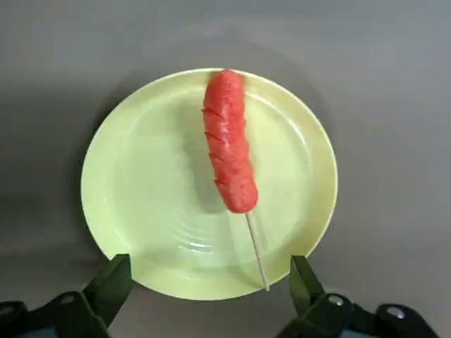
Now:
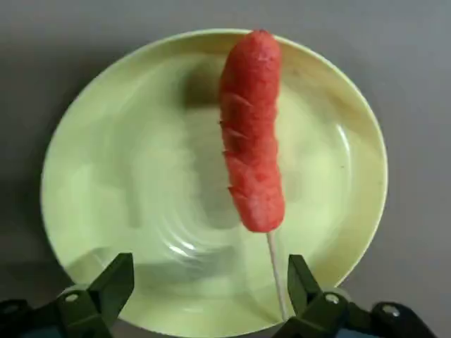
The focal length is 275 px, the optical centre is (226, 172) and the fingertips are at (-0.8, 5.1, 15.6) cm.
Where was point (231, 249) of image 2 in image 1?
[221, 229]
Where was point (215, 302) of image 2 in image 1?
[213, 273]
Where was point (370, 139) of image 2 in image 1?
[320, 140]
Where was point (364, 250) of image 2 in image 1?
[326, 225]
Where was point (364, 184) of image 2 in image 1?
[322, 174]
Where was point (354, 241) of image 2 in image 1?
[318, 219]
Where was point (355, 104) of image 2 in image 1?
[305, 114]
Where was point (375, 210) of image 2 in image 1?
[331, 194]
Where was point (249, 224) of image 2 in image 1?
[230, 206]
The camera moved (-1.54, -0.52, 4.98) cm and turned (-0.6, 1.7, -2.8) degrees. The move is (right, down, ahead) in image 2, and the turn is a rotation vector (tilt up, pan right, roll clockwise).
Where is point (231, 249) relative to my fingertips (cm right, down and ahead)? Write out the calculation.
Match in image 1: (221, 229)
Lens distortion: small
With the camera's turn undone = (221, 229) rotated by (0.6, -1.7, 2.8) degrees = (210, 226)
Parallax in y = 226 − 249 = -23 px
Pixels from centre = 226 − 172 = 54 px
Depth = (focal length × move down − pixels from centre × move ahead) ÷ parallax = (275 × (-0.52) − 54 × 4.98) ÷ (-23) = (-143 − 268.92) ÷ (-23) = -411.92 ÷ (-23) = 17.9 cm
Right of the camera = (x − centre x) × depth ÷ focal length = (231 − 226) × 17.9 ÷ 275 = 0.3 cm
Down from the camera = (y − centre y) × depth ÷ focal length = (249 − 172) × 17.9 ÷ 275 = 5.0 cm
From the fingertips = (right, down, depth) − fingertips = (0.3, 5.0, 17.9) − (-0.8, 5.1, 15.6) = (1.1, -0.1, 2.3) cm
Is that point where the fingertips would close? no
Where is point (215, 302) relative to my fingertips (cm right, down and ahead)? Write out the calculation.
Match in image 1: (213, 273)
Lens distortion: small
With the camera's turn undone = (213, 273) rotated by (0.6, -1.7, 2.8) degrees = (200, 269)
Parallax in y = 269 − 302 = -33 px
Pixels from centre = 269 − 172 = 97 px
Depth = (focal length × move down − pixels from centre × move ahead) ÷ parallax = (275 × (-0.52) − 97 × 4.98) ÷ (-33) = (-143 − 483.06) ÷ (-33) = -626.06 ÷ (-33) = 19.0 cm
Right of the camera = (x − centre x) × depth ÷ focal length = (215 − 226) × 19.0 ÷ 275 = -0.8 cm
Down from the camera = (y − centre y) × depth ÷ focal length = (302 − 172) × 19.0 ÷ 275 = 9.0 cm
From the fingertips = (right, down, depth) − fingertips = (-0.8, 9.0, 19.0) − (-0.8, 5.1, 15.6) = (0.0, 3.9, 3.4) cm
Is that point where the fingertips would close? no
